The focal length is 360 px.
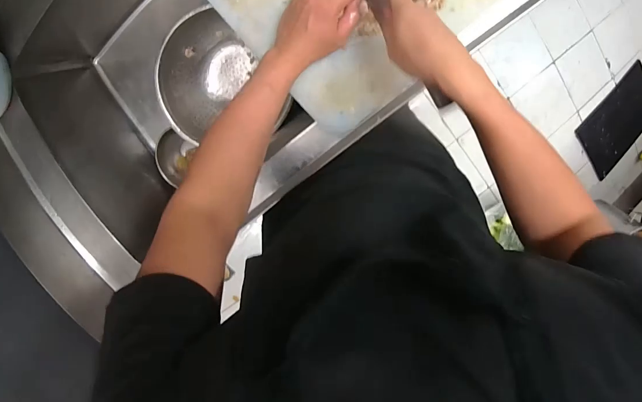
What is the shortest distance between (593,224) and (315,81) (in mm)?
411

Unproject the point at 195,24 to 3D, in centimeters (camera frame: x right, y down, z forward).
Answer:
(-31.0, -38.1, 71.7)

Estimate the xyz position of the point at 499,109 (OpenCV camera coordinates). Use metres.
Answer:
(0.179, -0.088, 0.317)

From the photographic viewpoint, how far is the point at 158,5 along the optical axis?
0.814 metres

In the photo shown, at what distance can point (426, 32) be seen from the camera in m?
0.332

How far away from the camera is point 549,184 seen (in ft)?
1.017

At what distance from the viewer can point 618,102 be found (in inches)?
51.47

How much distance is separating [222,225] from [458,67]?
0.291 metres

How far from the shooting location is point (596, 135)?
4.517 feet

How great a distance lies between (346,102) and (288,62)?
0.123 meters

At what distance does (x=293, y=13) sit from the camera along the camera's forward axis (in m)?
0.413

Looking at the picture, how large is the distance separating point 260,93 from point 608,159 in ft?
6.182

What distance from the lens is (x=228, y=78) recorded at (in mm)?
849

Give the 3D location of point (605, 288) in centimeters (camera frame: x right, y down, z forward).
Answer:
(18.2, 7.0, 17.9)

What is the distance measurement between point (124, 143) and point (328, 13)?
729 millimetres

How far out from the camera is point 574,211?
0.991 feet

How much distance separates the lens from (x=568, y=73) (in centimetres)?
126.2
